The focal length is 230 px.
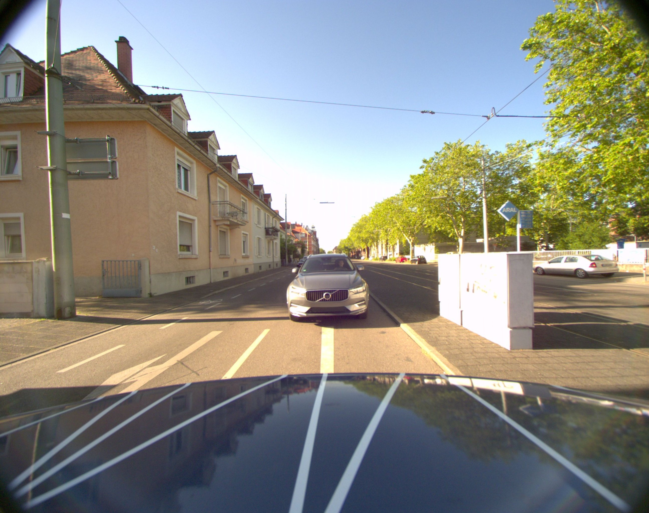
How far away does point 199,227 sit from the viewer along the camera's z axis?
13013 mm

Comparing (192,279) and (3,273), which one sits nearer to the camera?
(3,273)

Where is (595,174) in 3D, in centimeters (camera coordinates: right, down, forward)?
(1448, -455, 1225)

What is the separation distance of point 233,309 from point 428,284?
9267mm

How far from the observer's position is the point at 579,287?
9.93 meters

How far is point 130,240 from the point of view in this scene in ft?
30.3

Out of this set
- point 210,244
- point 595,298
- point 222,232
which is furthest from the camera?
point 222,232

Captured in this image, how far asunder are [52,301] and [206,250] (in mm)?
8088

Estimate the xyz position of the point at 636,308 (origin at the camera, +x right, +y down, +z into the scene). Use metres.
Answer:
(8.09, 1.28, 5.93)

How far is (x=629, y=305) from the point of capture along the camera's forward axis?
6.29 meters

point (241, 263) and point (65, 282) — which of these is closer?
point (65, 282)

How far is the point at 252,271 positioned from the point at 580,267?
77.7 feet

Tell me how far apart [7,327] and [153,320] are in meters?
2.97

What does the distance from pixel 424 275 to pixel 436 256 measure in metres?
27.8

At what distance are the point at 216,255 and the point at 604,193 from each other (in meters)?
26.3

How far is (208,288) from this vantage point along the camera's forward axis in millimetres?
12554

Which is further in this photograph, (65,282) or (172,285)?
(172,285)

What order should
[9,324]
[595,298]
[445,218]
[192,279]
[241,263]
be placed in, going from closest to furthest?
[9,324]
[595,298]
[192,279]
[241,263]
[445,218]

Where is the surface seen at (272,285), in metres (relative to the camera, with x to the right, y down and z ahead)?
(-3.26, 1.65, 13.97)

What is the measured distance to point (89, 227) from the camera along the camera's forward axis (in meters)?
9.21

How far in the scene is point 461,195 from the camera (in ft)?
104

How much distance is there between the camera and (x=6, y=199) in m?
9.19

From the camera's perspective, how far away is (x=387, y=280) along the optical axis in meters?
14.2
